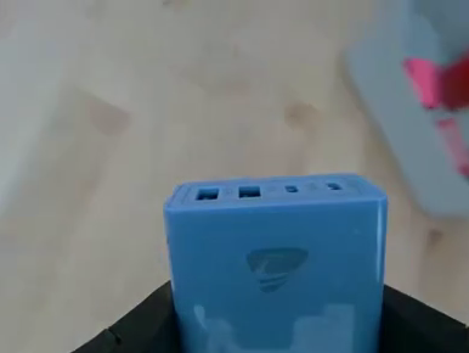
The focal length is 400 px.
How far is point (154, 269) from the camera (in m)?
0.269
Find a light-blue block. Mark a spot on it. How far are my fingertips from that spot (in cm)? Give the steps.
Where the fingertips would meet: pixel (270, 292), depth ≈ 11.0 cm
Light-blue block: pixel (275, 237), depth ≈ 7.9 cm
Ahead = object depth - fingertip depth = 7.9 - 11.0 = -3.1 cm
Right of the fingertips ≈ -0.2 cm
Down from the fingertips ≈ -1.6 cm
Distance = sqrt(ahead^2 + right^2 + down^2) = sqrt((-3.1)^2 + (-0.2)^2 + (-1.6)^2) = 3.5 cm
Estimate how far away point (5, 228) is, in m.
0.241
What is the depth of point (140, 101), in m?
0.278
